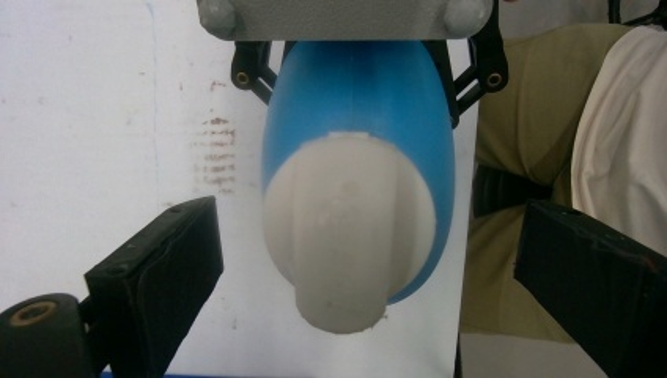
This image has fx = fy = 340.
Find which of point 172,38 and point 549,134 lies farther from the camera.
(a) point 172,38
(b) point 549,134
(b)
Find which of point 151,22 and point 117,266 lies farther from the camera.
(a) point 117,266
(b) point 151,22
(b)
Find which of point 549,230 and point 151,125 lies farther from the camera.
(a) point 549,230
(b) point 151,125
(b)
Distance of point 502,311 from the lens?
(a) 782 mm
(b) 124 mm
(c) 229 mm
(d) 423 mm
(d)
